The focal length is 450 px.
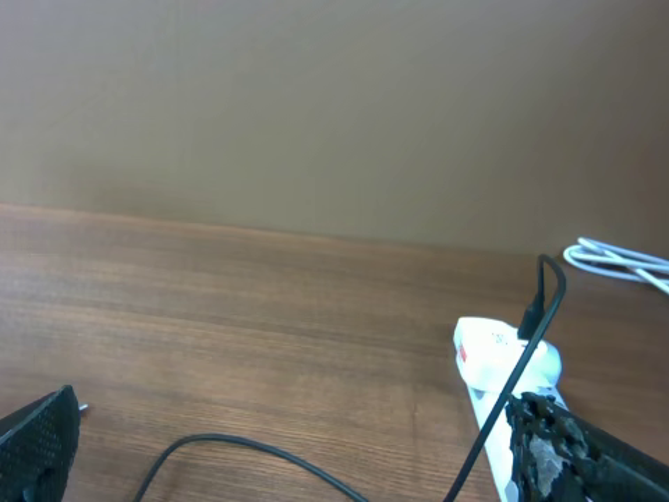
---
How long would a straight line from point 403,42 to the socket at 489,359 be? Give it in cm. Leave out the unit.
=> 37.0
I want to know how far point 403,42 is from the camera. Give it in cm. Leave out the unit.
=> 52.7
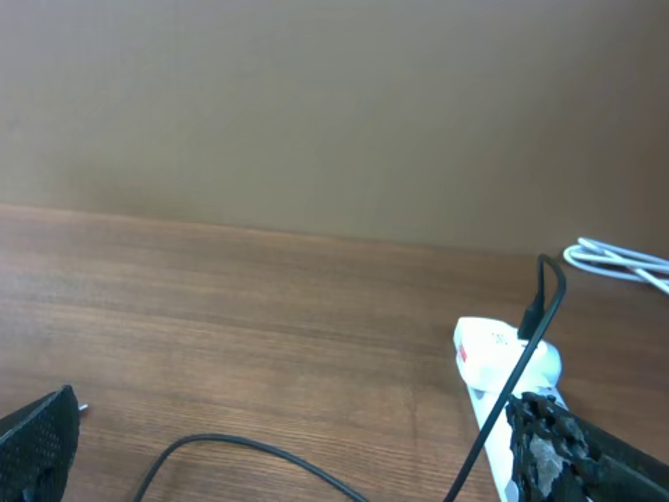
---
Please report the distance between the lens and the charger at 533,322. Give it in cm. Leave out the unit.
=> 34.9
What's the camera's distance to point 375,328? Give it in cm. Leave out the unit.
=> 45.0
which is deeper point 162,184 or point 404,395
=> point 162,184
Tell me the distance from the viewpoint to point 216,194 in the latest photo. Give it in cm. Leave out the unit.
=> 61.6
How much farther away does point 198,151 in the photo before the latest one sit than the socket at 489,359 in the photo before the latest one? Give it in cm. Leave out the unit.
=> 24.7
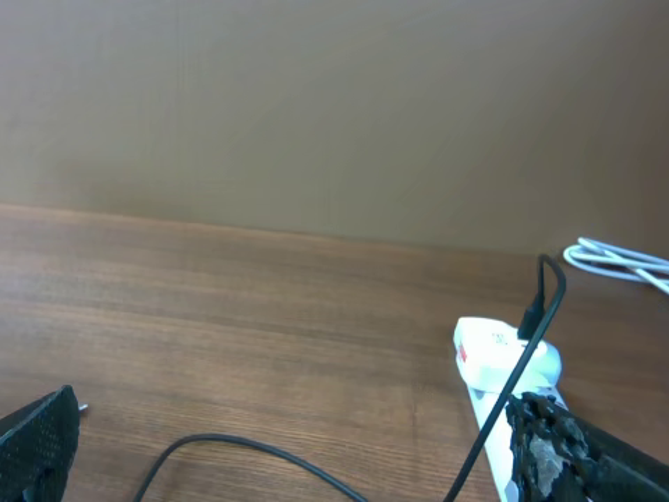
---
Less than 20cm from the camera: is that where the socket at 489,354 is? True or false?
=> False
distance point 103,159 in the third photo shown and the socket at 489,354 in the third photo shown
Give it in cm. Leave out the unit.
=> 54.2
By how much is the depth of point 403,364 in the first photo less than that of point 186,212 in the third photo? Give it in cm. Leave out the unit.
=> 22.5
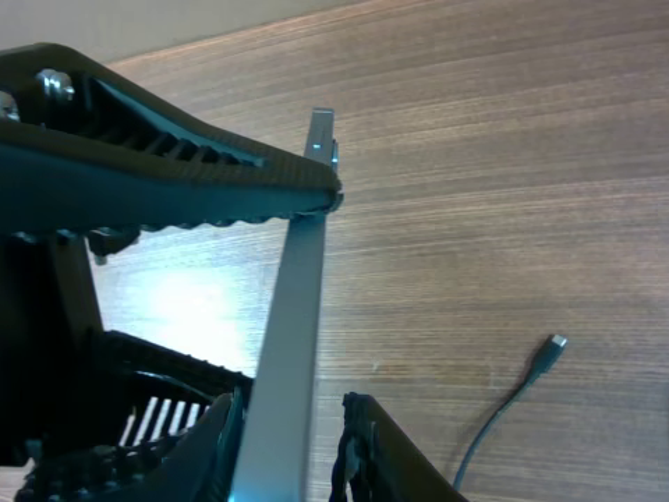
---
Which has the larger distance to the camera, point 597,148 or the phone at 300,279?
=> point 597,148
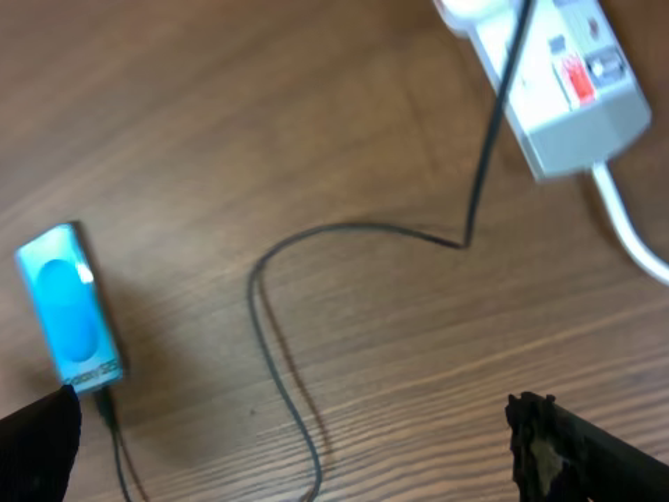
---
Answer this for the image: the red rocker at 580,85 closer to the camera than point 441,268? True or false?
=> True
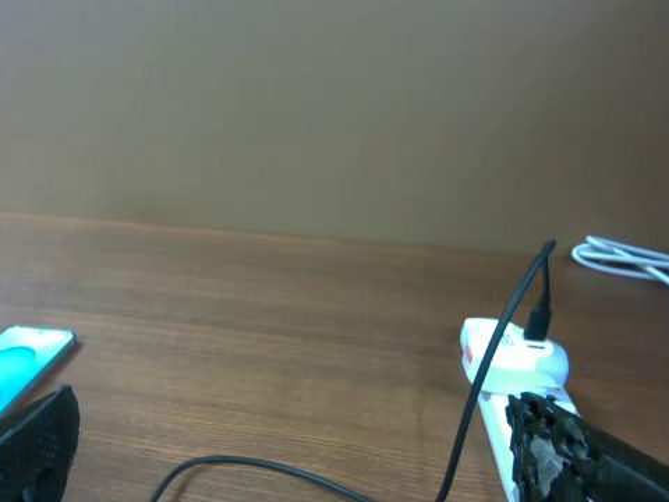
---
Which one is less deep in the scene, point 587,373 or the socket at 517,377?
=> socket at 517,377
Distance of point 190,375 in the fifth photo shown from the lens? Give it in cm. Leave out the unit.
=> 36.2
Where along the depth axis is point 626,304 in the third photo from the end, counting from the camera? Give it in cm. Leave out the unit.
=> 34.6
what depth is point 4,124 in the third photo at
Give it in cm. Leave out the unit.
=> 58.1
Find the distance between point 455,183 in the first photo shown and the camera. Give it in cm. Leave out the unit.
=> 60.1
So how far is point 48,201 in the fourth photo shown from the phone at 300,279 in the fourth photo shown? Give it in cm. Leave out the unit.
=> 4.6
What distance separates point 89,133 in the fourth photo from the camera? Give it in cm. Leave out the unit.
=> 10.1
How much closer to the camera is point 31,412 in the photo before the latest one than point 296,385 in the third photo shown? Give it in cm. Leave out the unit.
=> 28.8
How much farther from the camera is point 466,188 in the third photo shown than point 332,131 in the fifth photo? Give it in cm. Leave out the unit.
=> 27.1
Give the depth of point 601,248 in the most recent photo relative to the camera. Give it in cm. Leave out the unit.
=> 62.0
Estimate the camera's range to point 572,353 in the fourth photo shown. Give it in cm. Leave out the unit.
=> 34.4
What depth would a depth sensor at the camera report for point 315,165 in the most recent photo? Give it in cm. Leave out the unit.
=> 59.5
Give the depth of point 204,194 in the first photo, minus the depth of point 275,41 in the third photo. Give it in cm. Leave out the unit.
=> 8.8
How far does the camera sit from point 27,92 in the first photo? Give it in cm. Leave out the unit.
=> 56.1
